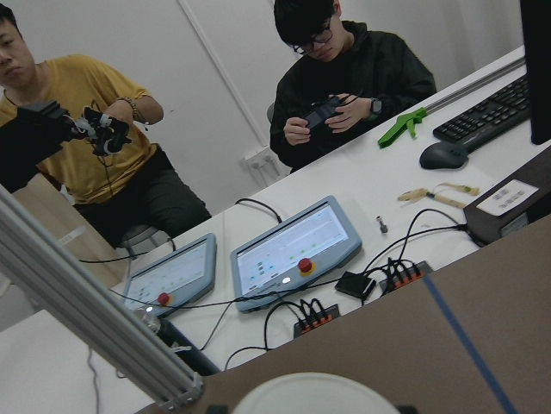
Given the spot at (296, 351) and the spot at (139, 118), return the one farther from the camera. Tell me briefly.
Answer:
The spot at (139, 118) is further away.
Does the spot at (454, 266) lie beyond 0.3 m of the camera? True or false?
Answer:
true
Estimate depth: the spot at (455, 215). Tell me briefly.
Answer:
About 0.772 m from the camera.
Which one is less deep in the scene, the spot at (360, 166) or the spot at (350, 328)? Tell me briefly.
Answer:
The spot at (350, 328) is closer.
Taking depth into account, what's the distance between the spot at (360, 166) and the spot at (454, 266)? Tell me briefly.
Answer:
Straight line: 0.544 m.
Please report the distance between the lens and the spot at (151, 316). Tell me briefly.
Answer:
Roughly 0.631 m from the viewpoint.
